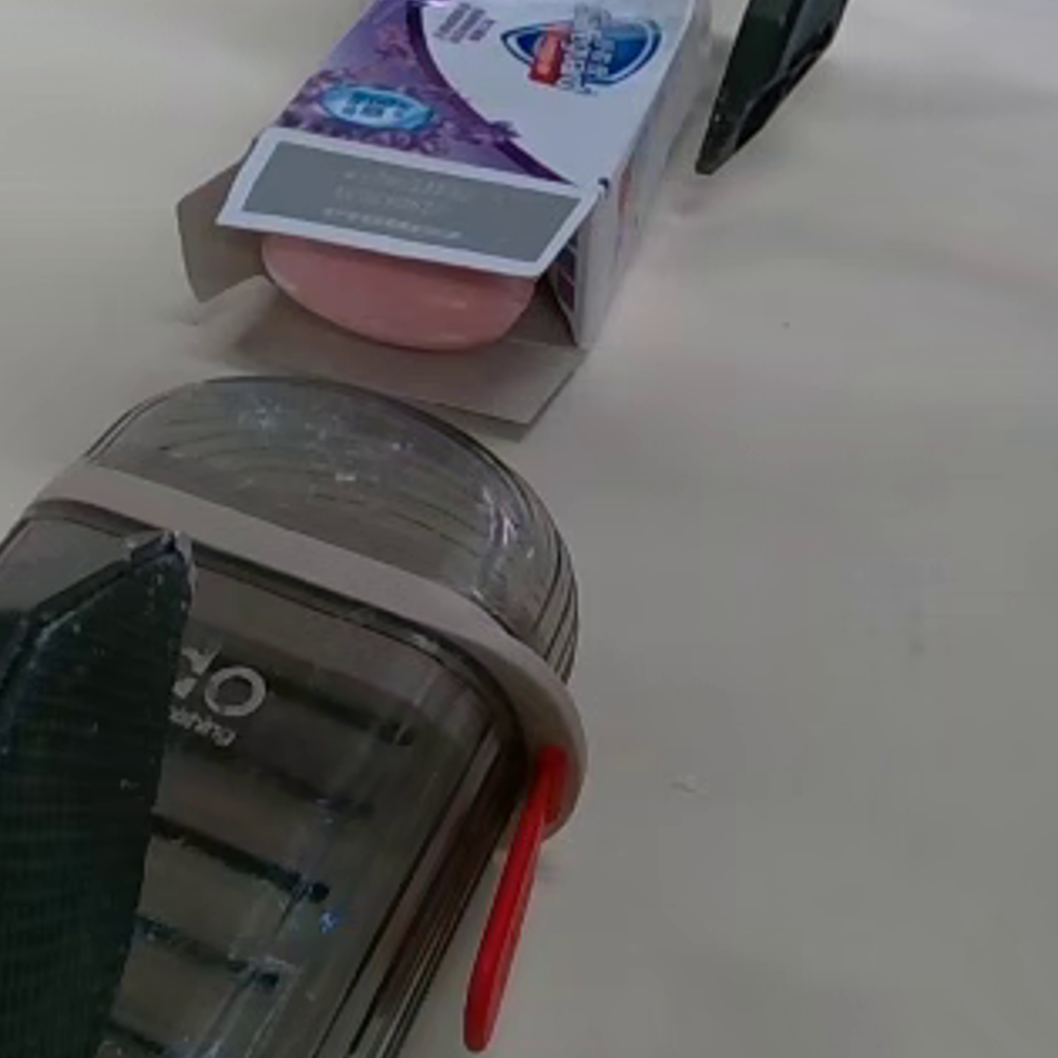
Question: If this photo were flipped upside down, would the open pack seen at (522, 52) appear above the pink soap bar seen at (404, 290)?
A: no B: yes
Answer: A: no

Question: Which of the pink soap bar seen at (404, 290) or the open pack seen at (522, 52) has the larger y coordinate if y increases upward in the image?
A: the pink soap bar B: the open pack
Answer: B: the open pack

